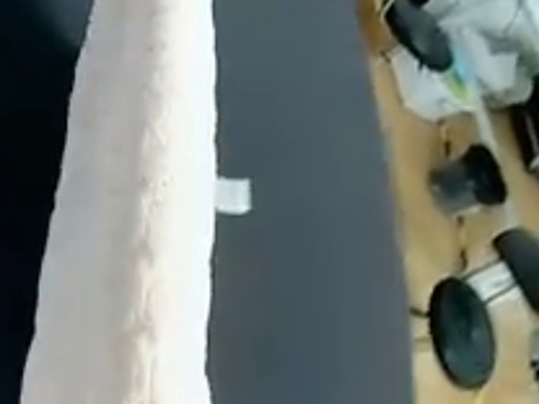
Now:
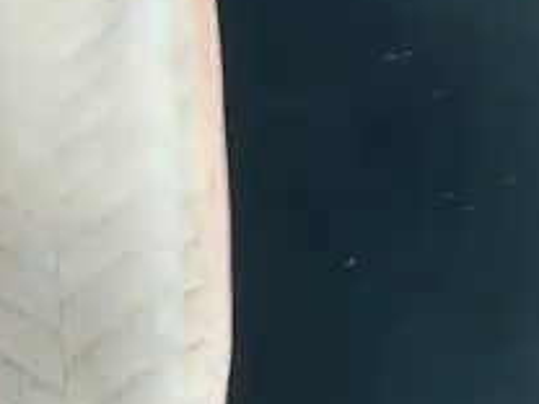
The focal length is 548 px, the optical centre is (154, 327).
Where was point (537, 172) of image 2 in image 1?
[367, 361]
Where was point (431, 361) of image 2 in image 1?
out of view
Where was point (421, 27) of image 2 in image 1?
[319, 270]
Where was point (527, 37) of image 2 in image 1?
[385, 274]
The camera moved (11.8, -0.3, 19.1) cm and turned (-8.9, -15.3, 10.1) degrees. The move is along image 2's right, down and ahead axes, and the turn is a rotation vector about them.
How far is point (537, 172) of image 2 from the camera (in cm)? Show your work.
In image 1: (367, 361)
Lens distortion: too large to triangulate
Depth by eye ≈ 23.7 cm
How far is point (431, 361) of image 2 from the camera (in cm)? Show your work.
In image 1: out of view, so can't triangulate
Depth by eye ≈ 21.3 cm
